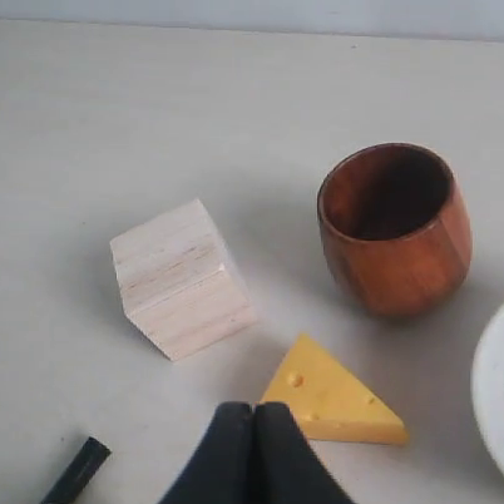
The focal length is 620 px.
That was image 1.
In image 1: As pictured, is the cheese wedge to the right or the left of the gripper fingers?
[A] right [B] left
[A]

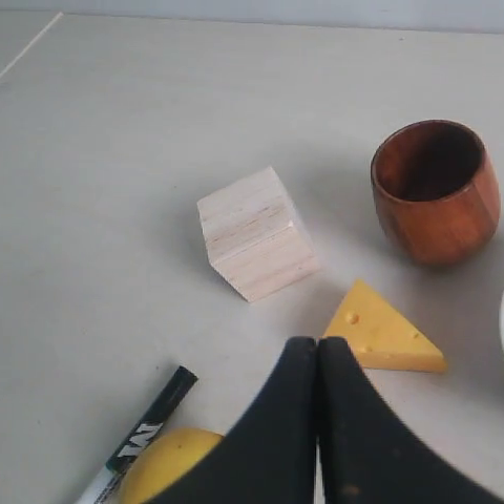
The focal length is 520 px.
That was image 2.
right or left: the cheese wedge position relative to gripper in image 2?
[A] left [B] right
[B]

